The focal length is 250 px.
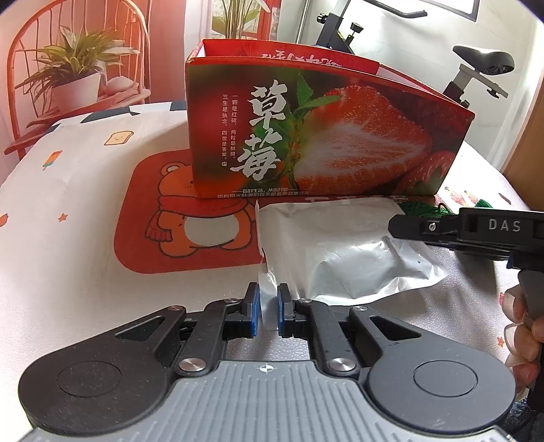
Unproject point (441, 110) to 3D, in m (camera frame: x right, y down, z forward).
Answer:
(0.176, -0.121, 0.192)

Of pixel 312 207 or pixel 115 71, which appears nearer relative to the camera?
pixel 312 207

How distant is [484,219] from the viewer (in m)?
0.102

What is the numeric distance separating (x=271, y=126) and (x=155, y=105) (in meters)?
0.362

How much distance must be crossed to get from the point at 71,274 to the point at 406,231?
265 millimetres

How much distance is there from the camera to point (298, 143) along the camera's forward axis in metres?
0.204

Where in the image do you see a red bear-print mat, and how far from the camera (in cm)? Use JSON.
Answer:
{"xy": [177, 217], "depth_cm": 21.5}

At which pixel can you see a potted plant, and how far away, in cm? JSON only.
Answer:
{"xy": [75, 81], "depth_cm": 42.7}

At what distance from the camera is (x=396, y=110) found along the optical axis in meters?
0.190

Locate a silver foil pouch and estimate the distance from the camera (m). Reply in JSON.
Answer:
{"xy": [340, 244], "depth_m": 0.187}

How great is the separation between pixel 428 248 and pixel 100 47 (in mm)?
789

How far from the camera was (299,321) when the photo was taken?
97mm

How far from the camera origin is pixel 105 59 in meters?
0.451

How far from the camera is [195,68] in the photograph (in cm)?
14.4

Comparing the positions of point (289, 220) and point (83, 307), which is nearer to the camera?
point (83, 307)

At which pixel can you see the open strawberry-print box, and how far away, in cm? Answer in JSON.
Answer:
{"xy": [323, 136], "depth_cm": 20.2}

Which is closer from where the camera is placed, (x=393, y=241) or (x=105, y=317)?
(x=105, y=317)

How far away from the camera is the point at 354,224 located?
20.5cm

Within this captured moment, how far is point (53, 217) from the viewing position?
0.195 metres

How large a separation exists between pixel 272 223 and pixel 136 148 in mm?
218

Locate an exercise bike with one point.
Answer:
(476, 68)

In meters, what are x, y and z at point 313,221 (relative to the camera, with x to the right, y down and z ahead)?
(0.038, -0.007, 0.209)
